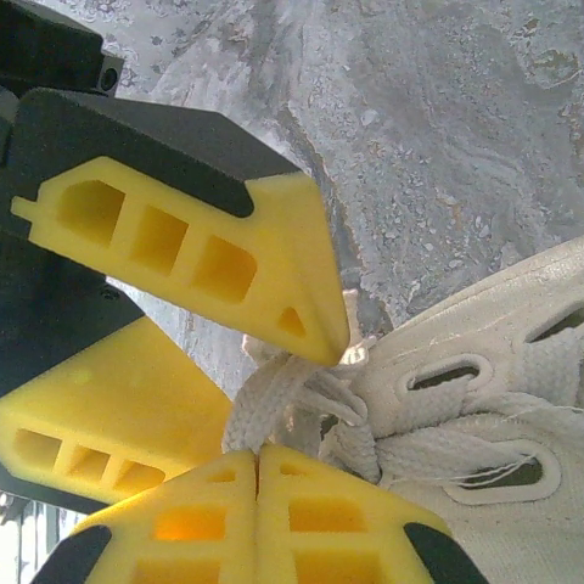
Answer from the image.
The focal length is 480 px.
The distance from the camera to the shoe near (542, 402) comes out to 4 inches.
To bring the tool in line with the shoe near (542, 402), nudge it right.
